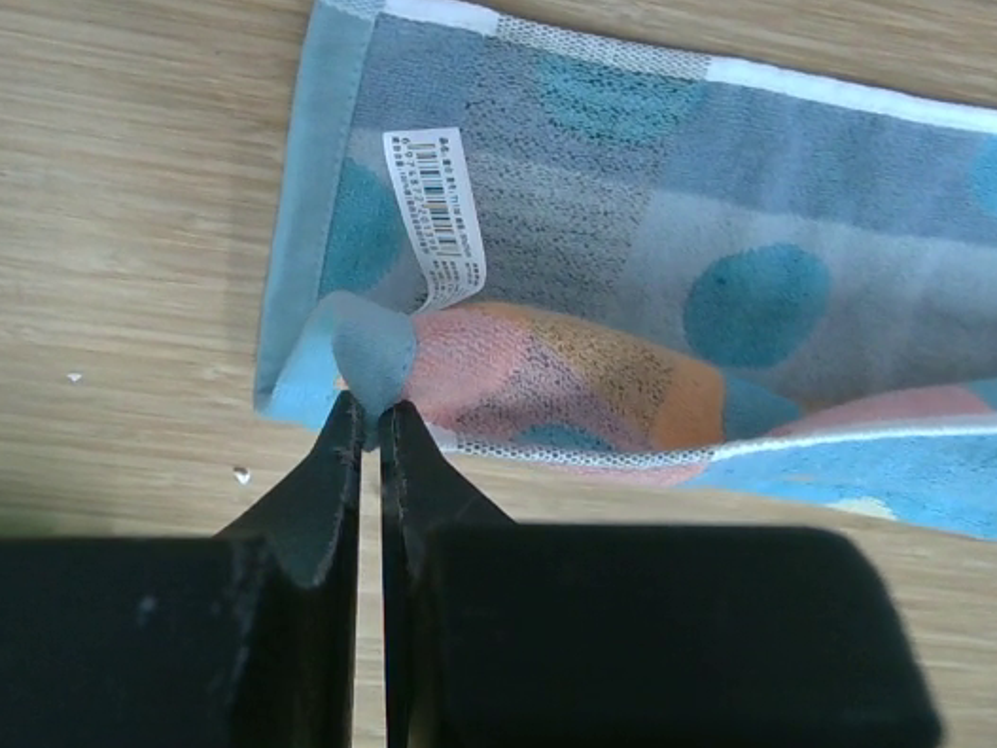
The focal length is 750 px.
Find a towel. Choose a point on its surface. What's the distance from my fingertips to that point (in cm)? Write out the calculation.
Where the fingertips would meet: pixel (378, 409), depth ≈ 14.9 cm
Towel: pixel (630, 262), depth ≈ 22.1 cm
Forward = object depth - fingertip depth = 22.1 - 14.9 = 7.2 cm
Right of the fingertips ≈ 7.3 cm
Down from the fingertips ≈ -3.5 cm
Straight-line distance = √(forward² + right² + down²) = √(7.2² + 7.3² + (-3.5)²) = 10.8 cm
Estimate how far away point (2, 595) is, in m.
0.032
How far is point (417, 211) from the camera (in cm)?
21.0
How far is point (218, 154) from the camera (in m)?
0.200
